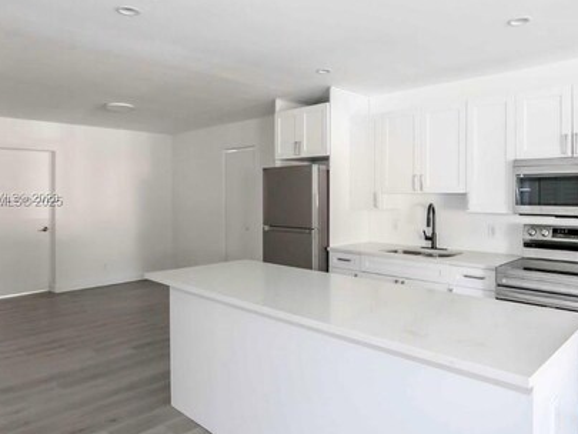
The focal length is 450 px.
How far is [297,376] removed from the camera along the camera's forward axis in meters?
2.11

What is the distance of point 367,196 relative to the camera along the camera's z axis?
436 cm

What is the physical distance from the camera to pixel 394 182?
3.97m

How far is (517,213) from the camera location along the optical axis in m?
3.10

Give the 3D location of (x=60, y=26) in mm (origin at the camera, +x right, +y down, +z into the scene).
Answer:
(-1371, -1159, 2835)

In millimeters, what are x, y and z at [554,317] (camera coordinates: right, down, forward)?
(1044, 395, 1684)

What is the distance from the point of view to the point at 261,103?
5068 millimetres

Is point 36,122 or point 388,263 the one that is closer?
point 388,263

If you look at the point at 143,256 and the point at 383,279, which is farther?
the point at 143,256

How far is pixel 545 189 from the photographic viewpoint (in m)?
2.96

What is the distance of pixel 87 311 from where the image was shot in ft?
17.9

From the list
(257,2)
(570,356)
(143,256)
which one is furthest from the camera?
(143,256)

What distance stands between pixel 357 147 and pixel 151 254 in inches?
176

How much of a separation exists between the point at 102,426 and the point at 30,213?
4.52 m

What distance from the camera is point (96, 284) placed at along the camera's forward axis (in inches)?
274

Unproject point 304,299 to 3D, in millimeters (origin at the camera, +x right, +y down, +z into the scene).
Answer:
(81, 385, 2136)

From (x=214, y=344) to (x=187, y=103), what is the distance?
10.8 feet

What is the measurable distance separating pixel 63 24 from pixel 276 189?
2266 mm

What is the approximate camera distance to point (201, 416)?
2.76m

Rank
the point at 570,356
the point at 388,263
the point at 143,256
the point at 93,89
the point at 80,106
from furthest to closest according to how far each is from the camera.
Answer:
the point at 143,256 → the point at 80,106 → the point at 93,89 → the point at 388,263 → the point at 570,356

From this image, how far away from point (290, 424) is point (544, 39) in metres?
2.76

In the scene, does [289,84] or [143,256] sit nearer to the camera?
[289,84]

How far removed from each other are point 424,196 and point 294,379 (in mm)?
2538
